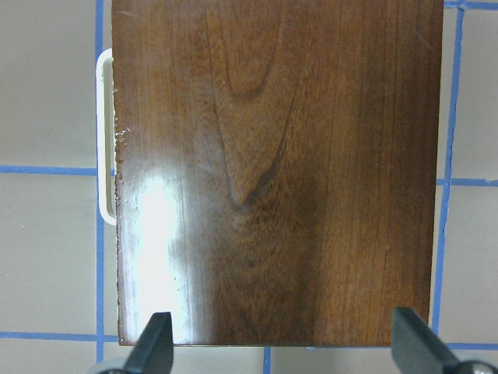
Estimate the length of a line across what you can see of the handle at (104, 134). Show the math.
Physical span ≈ 16.2 cm
Endpoints: (103, 51), (107, 222)
Span in pixels = √((107 − 103)² + (222 − 51)²) = 171 px
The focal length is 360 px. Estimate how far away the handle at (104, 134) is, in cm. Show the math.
Depth = focal length × physical span / span in pixels = 360 × 16.2 / 171 = 34.1 cm
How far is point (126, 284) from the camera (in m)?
0.301
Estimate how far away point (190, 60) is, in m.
0.287
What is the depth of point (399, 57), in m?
0.289
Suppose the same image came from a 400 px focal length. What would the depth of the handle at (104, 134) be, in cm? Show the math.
Depth = focal length × physical span / span in pixels = 400 × 16.2 / 171 = 37.9 cm
